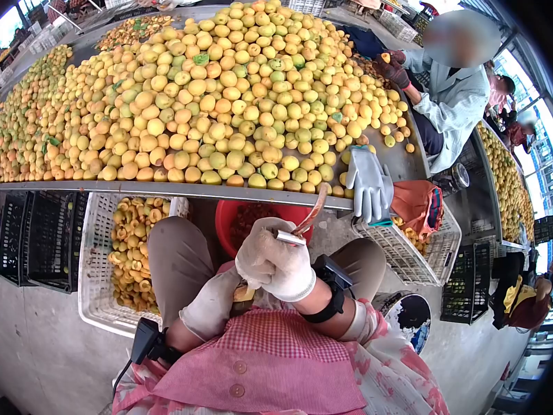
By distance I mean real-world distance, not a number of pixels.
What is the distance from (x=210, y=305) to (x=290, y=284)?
0.116 meters

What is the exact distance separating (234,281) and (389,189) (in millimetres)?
441

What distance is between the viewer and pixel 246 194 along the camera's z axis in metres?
0.439

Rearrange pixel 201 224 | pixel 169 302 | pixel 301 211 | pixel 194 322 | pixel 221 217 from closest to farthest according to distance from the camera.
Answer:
pixel 194 322
pixel 169 302
pixel 221 217
pixel 301 211
pixel 201 224

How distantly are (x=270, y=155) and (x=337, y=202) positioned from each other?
186 mm

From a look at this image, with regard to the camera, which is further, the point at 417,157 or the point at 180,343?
the point at 417,157

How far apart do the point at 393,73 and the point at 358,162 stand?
1.386ft

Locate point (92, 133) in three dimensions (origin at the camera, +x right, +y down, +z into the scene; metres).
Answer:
(-0.496, -0.220, 0.395)

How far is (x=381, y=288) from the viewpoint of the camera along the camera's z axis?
3.043 feet

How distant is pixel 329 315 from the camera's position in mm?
261

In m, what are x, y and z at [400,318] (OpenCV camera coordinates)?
(0.566, 0.473, 0.731)

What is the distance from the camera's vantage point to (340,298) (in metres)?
0.267

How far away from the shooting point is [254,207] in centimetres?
88.2

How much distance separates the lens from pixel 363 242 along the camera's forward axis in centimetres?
51.7

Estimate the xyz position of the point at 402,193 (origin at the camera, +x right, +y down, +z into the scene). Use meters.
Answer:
(0.342, -0.042, 0.503)

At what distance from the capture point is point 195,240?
17.97 inches

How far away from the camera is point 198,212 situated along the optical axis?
0.853 m

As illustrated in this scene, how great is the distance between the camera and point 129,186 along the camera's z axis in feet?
1.293

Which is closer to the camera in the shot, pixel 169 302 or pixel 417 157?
pixel 169 302

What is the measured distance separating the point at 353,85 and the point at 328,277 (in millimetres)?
564

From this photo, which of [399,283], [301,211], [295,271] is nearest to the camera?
[295,271]

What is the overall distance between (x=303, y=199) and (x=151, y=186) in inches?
13.20
